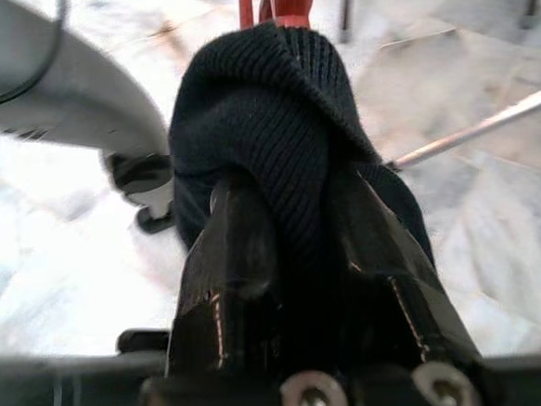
camera depth of the point at (143, 181)	44.8 cm.
depth to the point at (416, 102)	90.4 cm.
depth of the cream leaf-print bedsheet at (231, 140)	No cream leaf-print bedsheet in this image.
black garment position in the image	(264, 97)
